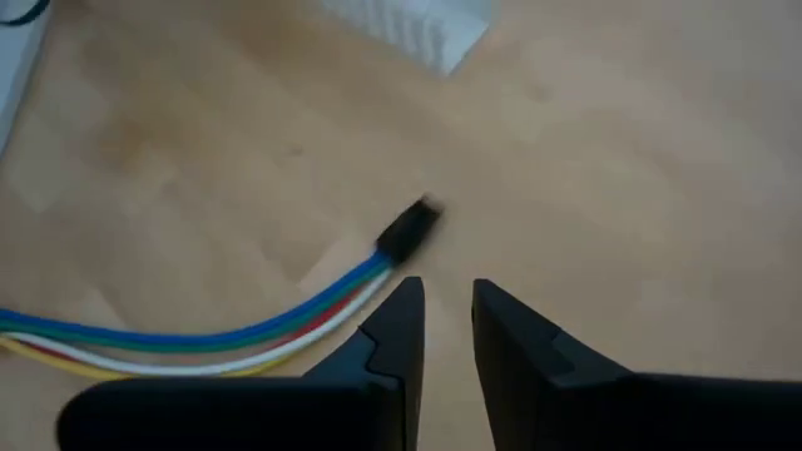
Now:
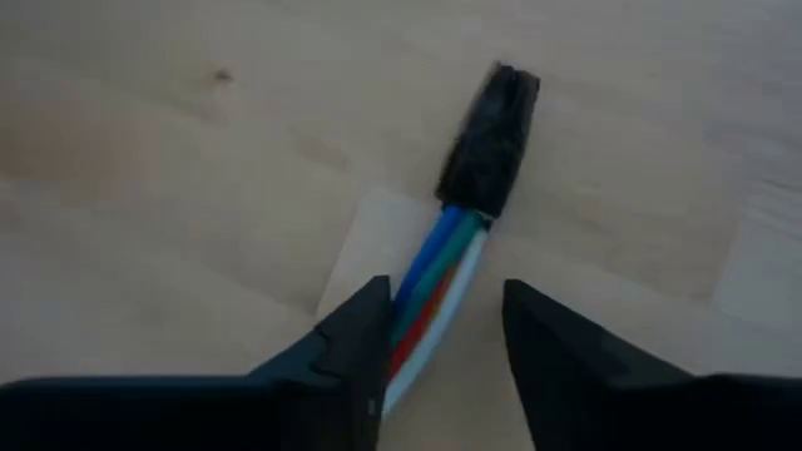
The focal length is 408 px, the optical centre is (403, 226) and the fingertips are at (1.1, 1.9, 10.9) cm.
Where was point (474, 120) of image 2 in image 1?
[402, 217]
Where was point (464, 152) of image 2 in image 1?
[395, 228]
